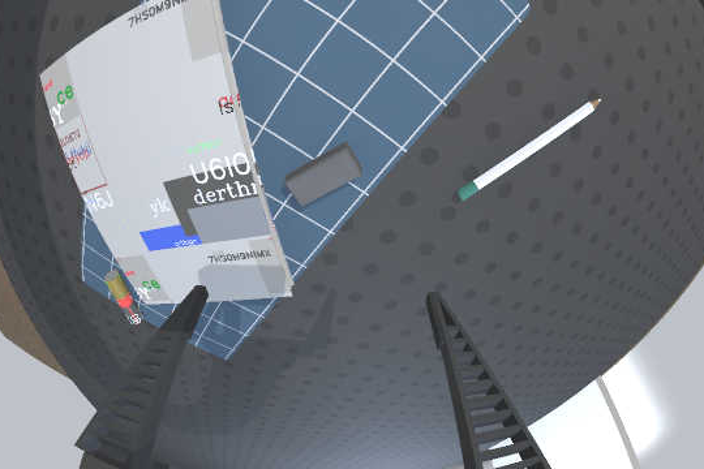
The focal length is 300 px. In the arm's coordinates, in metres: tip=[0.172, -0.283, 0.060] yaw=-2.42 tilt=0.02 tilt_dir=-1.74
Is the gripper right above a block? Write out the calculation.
Block: at (323, 173)
Spot straight below the gripper: (324, 188)
Gap right in the picture: about -0.001 m
Gap up in the picture: about 0.010 m
Picture right, in the arm's axes = (cos(yaw), sin(yaw)) = (cos(-2.42), sin(-2.42)) = (-0.751, -0.661)
Picture up, in the arm's axes = (-sin(yaw), cos(yaw)) = (0.661, -0.751)
Move = gap right * picture right + gap up * picture up = -0.001 * (-0.751, -0.661) + 0.010 * (0.661, -0.751) = (0.007, -0.007) m
Target = tip + move = (0.172, -0.283) + (0.007, -0.007) = (0.179, -0.290) m
Distance to move = sqrt(0.007^2 + (-0.007)^2) = 0.010 m
Lined up (within 0.02 m)? 0.010 < 0.02, so yes
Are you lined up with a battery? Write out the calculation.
Battery: at (123, 296)
Spot straight below the gripper: (324, 188)
Gap right in the picture: about -0.212 m
Gap up in the picture: about -0.115 m
Picture right, in the arm's axes = (cos(yaw), sin(yaw)) = (cos(-2.42), sin(-2.42)) = (-0.751, -0.661)
Picture up, in the arm's axes = (-sin(yaw), cos(yaw)) = (0.661, -0.751)
Move = gap right * picture right + gap up * picture up = -0.212 * (-0.751, -0.661) + (-0.115) * (0.661, -0.751) = (0.083, 0.226) m
Target = tip + move = (0.172, -0.283) + (0.083, 0.226) = (0.255, -0.057) m
Distance to move = sqrt(0.083^2 + 0.226^2) = 0.241 m
Lined up (within 0.02 m)? 0.241 >= 0.02, so no
